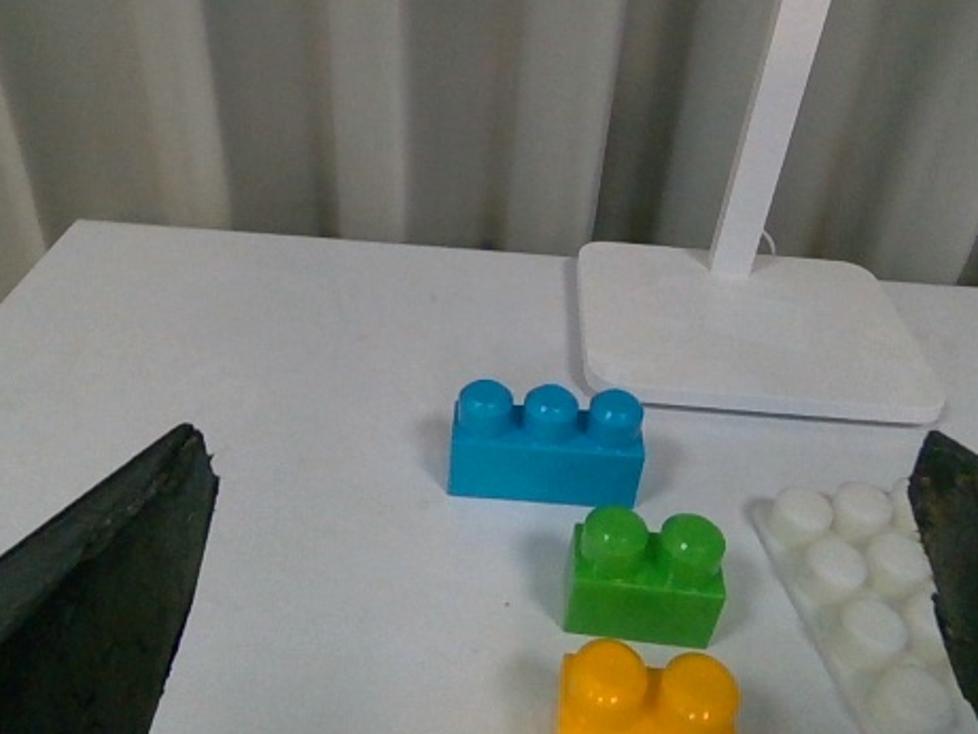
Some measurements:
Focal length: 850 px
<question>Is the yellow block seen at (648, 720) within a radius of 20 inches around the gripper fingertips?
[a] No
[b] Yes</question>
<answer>b</answer>
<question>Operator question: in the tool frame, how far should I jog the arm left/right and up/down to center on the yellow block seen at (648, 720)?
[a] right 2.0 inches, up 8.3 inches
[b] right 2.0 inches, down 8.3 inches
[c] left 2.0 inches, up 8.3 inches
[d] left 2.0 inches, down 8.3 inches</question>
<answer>b</answer>
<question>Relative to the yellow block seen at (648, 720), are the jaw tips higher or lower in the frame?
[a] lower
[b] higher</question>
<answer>b</answer>
